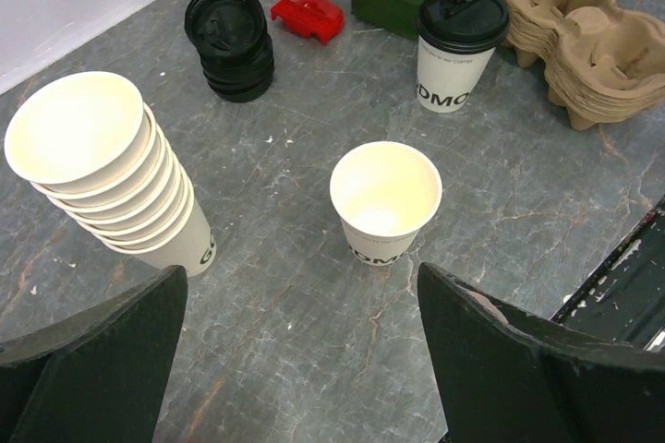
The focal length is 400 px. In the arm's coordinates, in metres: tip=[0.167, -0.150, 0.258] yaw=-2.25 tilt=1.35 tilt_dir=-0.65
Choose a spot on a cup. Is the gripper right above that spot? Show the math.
Cup: pixel (384, 184)
Where the gripper would land: (333, 362)
Offset right in the picture: about 0.053 m
Offset up in the picture: about 0.134 m
Picture right, in the arm's axes = (cos(yaw), sin(yaw)) = (cos(-2.25), sin(-2.25)) = (-0.628, -0.778)
Picture up, in the arm's axes = (-sin(yaw), cos(yaw)) = (0.778, -0.628)
Move = offset right * picture right + offset up * picture up = 0.053 * (-0.628, -0.778) + 0.134 * (0.778, -0.628) = (0.071, -0.125) m
New position = tip + move = (0.167, -0.150) + (0.071, -0.125) = (0.238, -0.275) m
Length of the move = sqrt(0.071^2 + (-0.125)^2) = 0.144 m
Lined up (within 0.02 m)? 0.144 >= 0.02, so no
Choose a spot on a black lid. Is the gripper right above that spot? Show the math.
Black lid: pixel (464, 25)
Where the gripper would land: (333, 362)
Offset right in the picture: about 0.143 m
Offset up in the picture: about 0.290 m
Picture right, in the arm's axes = (cos(yaw), sin(yaw)) = (cos(-2.25), sin(-2.25)) = (-0.628, -0.778)
Picture up, in the arm's axes = (-sin(yaw), cos(yaw)) = (0.778, -0.628)
Move = offset right * picture right + offset up * picture up = 0.143 * (-0.628, -0.778) + 0.290 * (0.778, -0.628) = (0.136, -0.293) m
New position = tip + move = (0.167, -0.150) + (0.136, -0.293) = (0.303, -0.443) m
Length of the move = sqrt(0.136^2 + (-0.293)^2) = 0.323 m
Lined up (within 0.02 m)? 0.323 >= 0.02, so no
